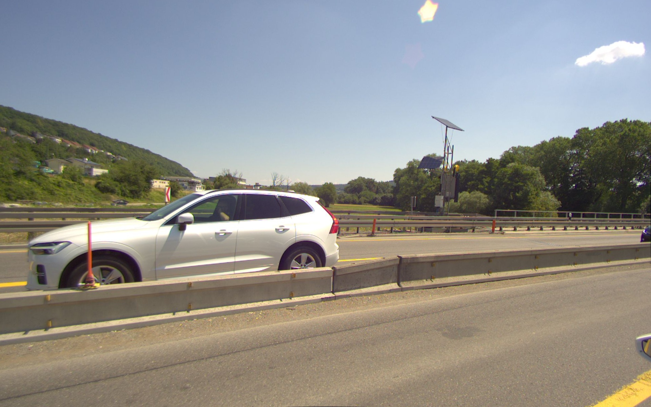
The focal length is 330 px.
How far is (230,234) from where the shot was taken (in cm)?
508

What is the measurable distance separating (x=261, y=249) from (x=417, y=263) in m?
2.69

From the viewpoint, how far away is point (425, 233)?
51.6 ft

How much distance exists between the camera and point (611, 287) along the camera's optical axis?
6.27 metres

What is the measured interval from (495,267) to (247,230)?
501 cm

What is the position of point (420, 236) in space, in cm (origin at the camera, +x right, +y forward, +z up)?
(402, 1447, -128)

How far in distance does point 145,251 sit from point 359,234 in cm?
1065

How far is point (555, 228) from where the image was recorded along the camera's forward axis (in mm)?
21946

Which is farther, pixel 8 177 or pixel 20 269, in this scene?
pixel 8 177

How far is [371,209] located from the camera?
1799 cm

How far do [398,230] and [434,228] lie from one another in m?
3.11

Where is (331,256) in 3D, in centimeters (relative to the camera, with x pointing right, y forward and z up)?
(7, 607, -88)

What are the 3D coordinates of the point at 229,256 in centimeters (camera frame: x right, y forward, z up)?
(-149, 508, -74)

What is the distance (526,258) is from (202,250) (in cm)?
661

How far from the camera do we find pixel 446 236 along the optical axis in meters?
15.1

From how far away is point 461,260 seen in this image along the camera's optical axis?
6342 millimetres

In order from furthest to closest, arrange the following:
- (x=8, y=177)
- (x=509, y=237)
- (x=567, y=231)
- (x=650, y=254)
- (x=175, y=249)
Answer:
(x=8, y=177) → (x=567, y=231) → (x=509, y=237) → (x=650, y=254) → (x=175, y=249)

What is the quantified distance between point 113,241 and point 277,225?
89.3 inches

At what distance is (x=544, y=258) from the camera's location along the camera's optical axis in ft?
24.7

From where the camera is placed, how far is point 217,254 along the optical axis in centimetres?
499

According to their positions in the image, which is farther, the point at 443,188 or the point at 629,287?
the point at 443,188

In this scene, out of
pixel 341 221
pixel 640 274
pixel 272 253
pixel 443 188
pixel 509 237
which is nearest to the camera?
pixel 272 253
